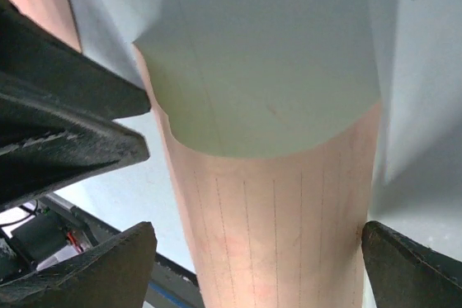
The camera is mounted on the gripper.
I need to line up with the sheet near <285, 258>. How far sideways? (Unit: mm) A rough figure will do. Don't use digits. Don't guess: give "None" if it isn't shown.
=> Right eleven millimetres.
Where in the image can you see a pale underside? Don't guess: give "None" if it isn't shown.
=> <261, 68>
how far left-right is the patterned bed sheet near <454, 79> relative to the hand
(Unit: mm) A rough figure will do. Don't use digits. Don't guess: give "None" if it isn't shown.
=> None
